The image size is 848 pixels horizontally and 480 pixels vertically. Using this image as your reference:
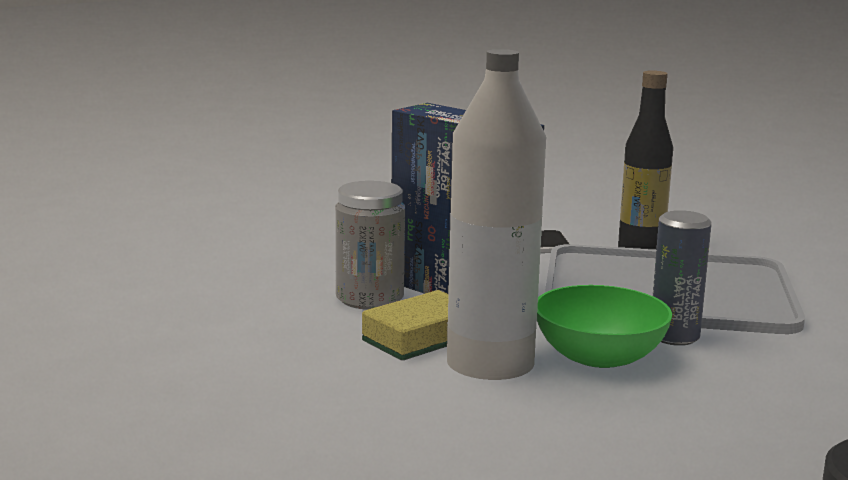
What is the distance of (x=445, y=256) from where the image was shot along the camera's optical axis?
1.321 metres

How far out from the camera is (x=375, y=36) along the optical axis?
10.698 feet

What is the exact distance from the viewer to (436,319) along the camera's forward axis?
47.05 inches

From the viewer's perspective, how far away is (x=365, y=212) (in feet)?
4.162

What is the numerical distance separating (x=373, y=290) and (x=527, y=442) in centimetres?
33.4

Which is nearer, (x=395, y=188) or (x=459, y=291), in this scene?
(x=459, y=291)

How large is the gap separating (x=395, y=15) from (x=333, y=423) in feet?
9.147

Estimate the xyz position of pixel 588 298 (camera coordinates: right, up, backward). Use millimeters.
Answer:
(175, -62, -1245)

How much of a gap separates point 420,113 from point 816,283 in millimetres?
526

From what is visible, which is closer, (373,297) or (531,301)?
(531,301)

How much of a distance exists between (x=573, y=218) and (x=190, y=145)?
72.5cm

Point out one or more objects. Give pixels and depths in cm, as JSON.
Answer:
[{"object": "sponge", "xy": [408, 325], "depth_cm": 117.8}, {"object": "can", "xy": [682, 272], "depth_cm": 119.7}]

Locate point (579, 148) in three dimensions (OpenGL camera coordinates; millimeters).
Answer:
(272, 160, -2050)

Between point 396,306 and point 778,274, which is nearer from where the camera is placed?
point 396,306

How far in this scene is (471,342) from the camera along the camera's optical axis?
3.712 feet

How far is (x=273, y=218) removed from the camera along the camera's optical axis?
1.625 m

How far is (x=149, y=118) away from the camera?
7.260 ft

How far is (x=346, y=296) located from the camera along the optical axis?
4.281 feet
